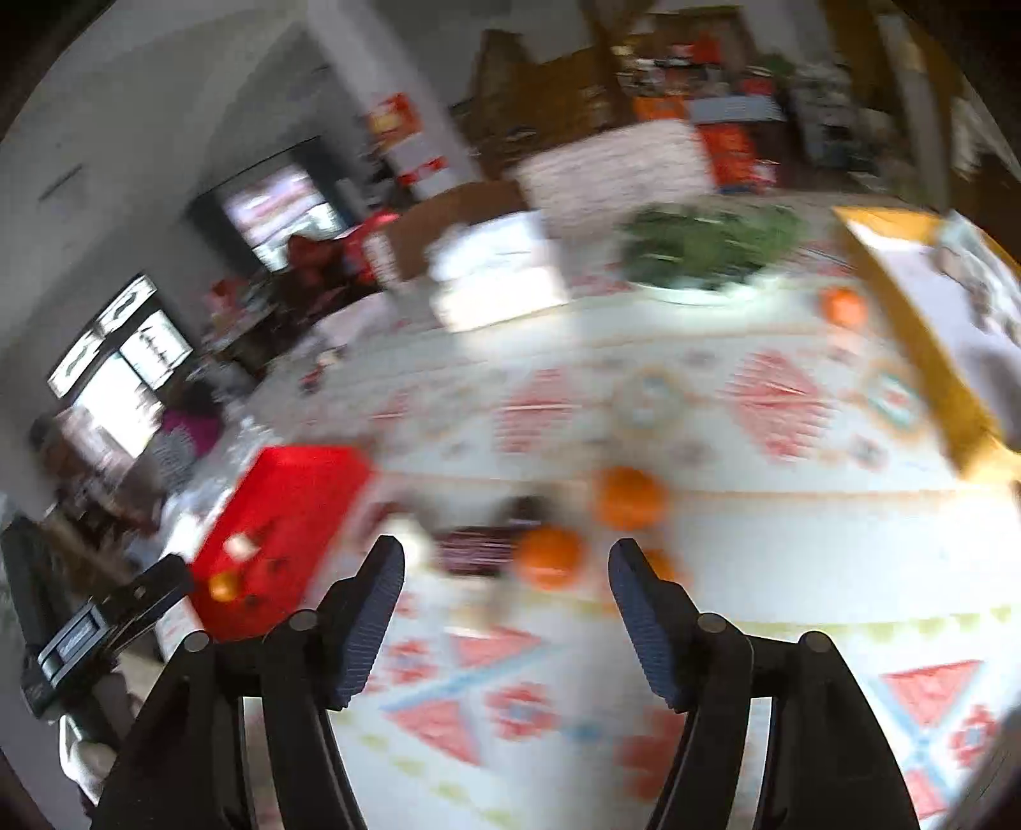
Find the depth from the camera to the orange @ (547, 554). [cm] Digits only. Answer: 18.8
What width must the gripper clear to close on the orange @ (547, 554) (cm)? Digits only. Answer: 3.5
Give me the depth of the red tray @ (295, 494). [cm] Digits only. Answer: 40.0
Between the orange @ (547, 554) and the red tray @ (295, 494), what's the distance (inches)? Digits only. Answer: 13.2
